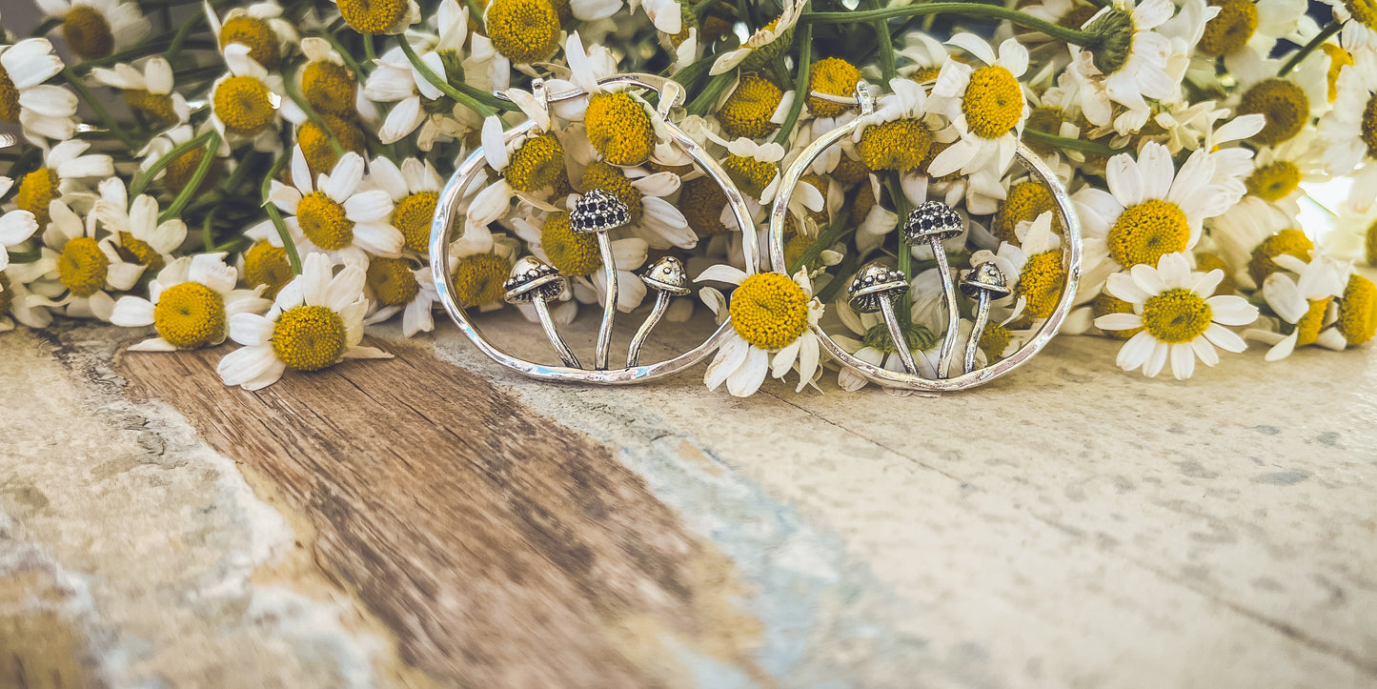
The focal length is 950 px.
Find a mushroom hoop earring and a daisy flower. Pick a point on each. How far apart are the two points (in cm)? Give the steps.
Mushroom hoop earring: at (595, 223), depth: about 12.1 cm
Daisy flower: at (300, 327), depth: about 12.7 cm
Difference in the image plane: about 4.2 cm
Depth difference = 12.7 - 12.1 = 0.6 cm
Straight-line distance = sqrt(difference in the image plane^2 + depth difference^2) = sqrt(4.2^2 + 0.6^2) = 4.2 cm
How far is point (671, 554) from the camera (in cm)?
9.2
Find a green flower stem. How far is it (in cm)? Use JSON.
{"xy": [798, 84], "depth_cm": 12.2}
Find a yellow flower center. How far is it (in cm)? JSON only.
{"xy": [1148, 233], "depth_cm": 12.3}
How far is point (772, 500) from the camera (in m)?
0.10
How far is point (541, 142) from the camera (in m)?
0.12
